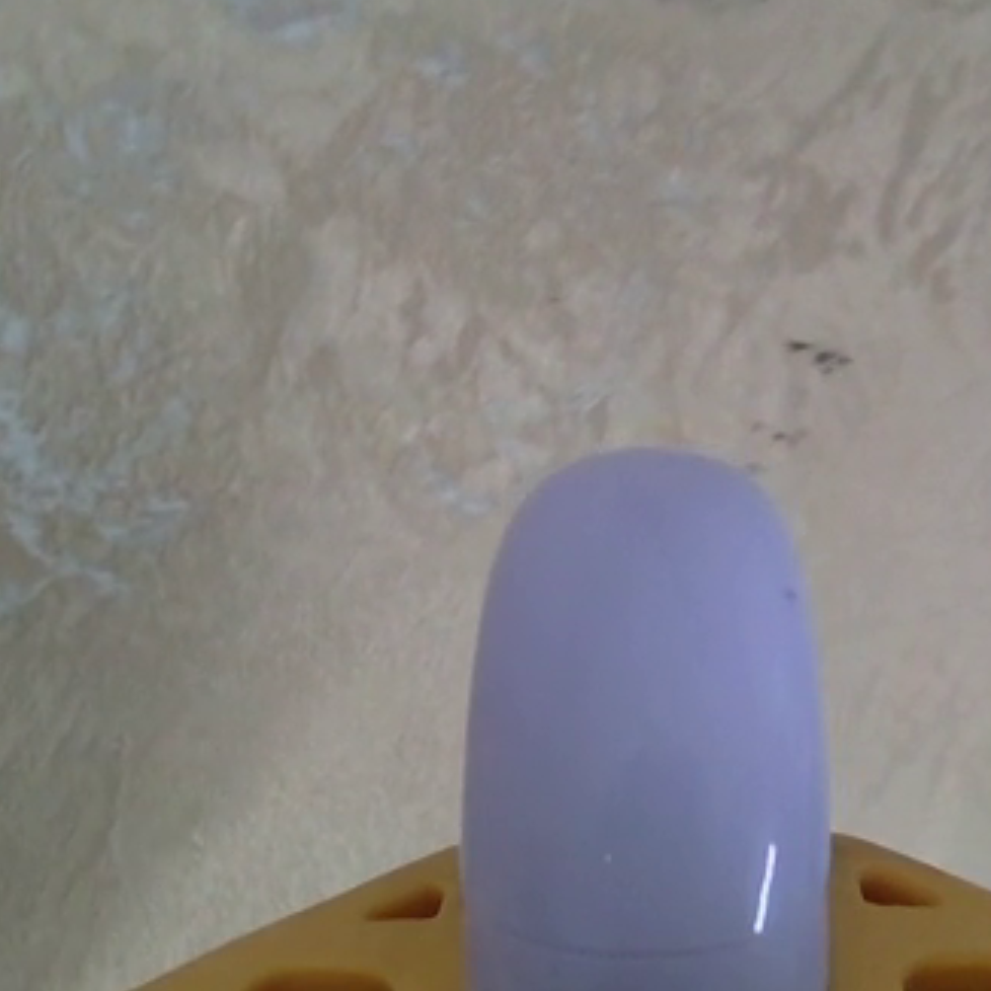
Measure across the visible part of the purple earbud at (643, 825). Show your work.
Actual size ≈ 1.9 cm
Edge pixels: (463, 825), (828, 825)
Apparent size = 828 − 463 = 365 px
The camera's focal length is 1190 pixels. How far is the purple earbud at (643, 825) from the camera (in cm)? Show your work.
Distance from the camera = focal length × actual size / apparent size = 1190 × 1.9 / 365 = 6.2 cm
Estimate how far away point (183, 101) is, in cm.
15.5
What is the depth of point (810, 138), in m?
0.209
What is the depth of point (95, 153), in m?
0.147
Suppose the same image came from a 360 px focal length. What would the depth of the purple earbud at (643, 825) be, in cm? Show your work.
Distance from the camera = focal length × actual size / apparent size = 360 × 1.9 / 365 = 1.9 cm
